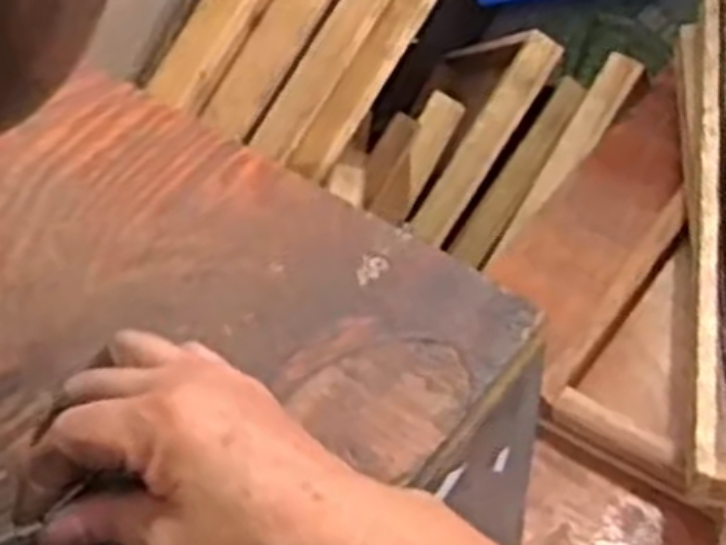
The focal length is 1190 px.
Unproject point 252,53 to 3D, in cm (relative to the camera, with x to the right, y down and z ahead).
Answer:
(-6.5, -13.4, 73.7)

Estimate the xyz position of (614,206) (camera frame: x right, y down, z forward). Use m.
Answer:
(0.176, -0.046, 0.810)

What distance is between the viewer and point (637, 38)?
127.5 cm

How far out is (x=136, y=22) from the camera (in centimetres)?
97.0

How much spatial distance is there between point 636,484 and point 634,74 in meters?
0.33

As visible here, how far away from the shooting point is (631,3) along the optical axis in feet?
4.27

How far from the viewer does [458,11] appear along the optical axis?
1.33 m

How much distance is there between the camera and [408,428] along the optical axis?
0.44m

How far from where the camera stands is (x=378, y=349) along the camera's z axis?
1.526 ft

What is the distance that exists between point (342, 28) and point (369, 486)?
0.47 metres

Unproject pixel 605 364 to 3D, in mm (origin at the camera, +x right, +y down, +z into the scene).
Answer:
(149, 56, 712)

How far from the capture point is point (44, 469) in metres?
0.39

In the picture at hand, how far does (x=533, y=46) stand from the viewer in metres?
0.89

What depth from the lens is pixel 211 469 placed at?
0.36m

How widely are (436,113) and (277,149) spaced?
0.677ft

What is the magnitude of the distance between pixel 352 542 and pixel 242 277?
156 millimetres
